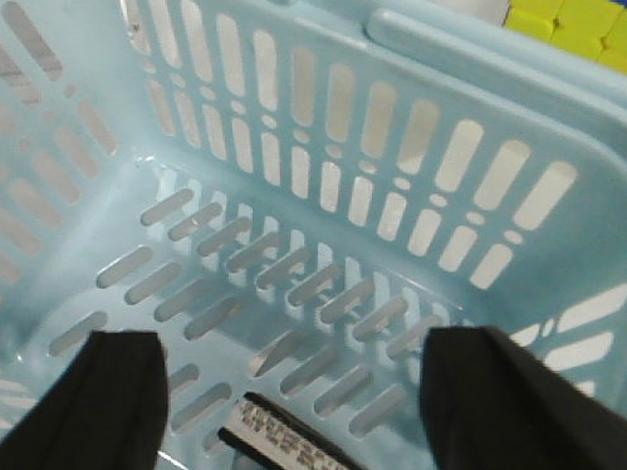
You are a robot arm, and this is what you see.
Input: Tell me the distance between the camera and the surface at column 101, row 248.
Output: About 15.1 in from the camera.
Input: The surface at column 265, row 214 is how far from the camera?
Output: Somewhere near 15.4 in.
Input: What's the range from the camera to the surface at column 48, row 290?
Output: The surface at column 48, row 290 sits about 14.6 in away.
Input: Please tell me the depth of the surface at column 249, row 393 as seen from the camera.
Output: The camera is 11.8 in from the surface at column 249, row 393.
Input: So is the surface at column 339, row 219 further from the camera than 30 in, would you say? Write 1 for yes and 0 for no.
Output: 0
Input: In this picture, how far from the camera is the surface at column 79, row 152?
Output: Close to 13.9 in.
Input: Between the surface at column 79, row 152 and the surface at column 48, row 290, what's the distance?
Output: Best guess: 3.5 in.
